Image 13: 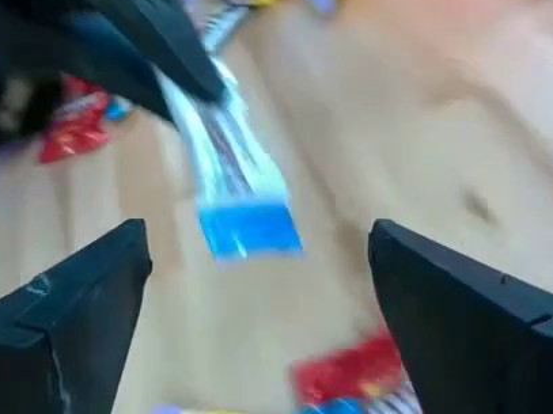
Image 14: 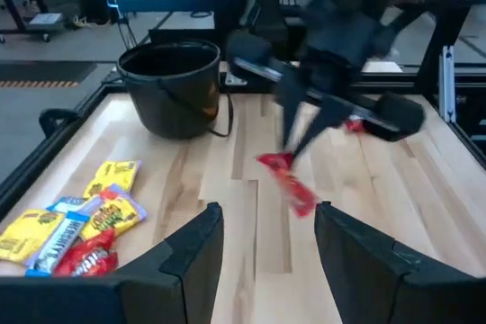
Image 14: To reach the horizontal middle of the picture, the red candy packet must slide right.
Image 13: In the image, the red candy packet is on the left.
